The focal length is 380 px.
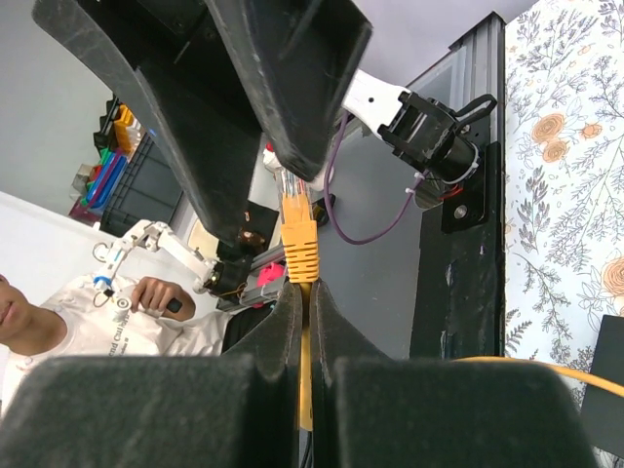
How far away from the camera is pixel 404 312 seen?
21.25 inches

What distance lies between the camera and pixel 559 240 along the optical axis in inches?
15.34

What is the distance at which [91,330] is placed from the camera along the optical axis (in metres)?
1.027

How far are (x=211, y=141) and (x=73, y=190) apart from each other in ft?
8.028

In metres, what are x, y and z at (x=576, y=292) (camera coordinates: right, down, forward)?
(0.247, 0.051, 0.354)

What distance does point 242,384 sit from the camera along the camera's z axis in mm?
35

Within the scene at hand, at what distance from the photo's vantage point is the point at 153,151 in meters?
2.166

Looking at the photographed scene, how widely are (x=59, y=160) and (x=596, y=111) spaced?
2.506 metres

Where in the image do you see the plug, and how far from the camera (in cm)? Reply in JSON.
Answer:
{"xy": [297, 239], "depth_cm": 13.9}

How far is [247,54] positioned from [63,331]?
3.659ft

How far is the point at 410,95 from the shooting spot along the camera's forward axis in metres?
0.466

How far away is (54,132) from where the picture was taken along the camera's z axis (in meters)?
2.179

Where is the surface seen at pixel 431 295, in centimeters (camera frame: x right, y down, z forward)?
(15.8, 7.6, 50.8)

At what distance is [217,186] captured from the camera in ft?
0.457

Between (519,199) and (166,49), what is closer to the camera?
(166,49)

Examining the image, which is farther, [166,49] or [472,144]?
[472,144]

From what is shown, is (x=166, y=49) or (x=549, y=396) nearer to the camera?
(x=549, y=396)

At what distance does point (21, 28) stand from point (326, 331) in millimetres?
2918
